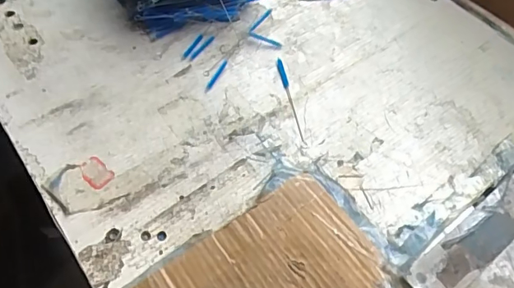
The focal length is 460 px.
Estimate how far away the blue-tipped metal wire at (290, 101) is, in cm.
53.0
